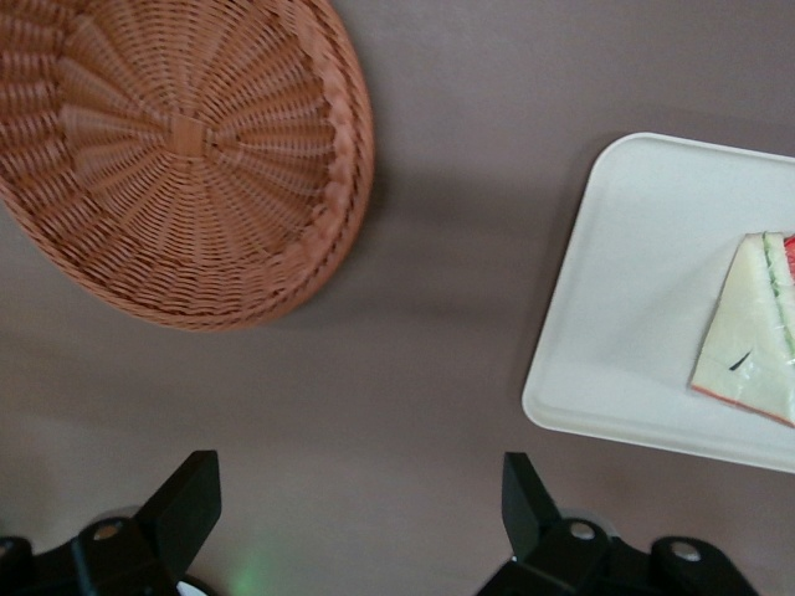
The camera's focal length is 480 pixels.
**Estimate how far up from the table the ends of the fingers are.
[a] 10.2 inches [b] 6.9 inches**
[a] 10.2 inches

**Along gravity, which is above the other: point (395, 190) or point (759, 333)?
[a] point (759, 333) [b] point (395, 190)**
[a] point (759, 333)

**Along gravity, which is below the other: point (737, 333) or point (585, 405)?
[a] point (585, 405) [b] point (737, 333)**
[a] point (585, 405)

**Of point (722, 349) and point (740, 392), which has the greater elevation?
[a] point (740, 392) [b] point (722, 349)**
[a] point (740, 392)

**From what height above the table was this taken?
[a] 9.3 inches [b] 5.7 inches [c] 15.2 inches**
[c] 15.2 inches

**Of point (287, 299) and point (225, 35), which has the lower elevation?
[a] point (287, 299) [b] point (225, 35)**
[b] point (225, 35)

